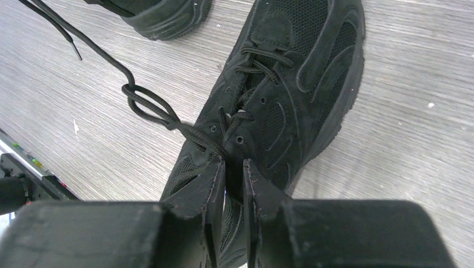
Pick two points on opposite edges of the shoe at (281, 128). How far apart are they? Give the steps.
Physical span ≈ 9.8 cm
Edges: (210, 94), (323, 149)
Span in the image = √((323 - 210)² + (149 - 94)²) = 126 px
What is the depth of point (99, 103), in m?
0.35
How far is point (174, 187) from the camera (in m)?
0.17
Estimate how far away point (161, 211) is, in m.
0.04
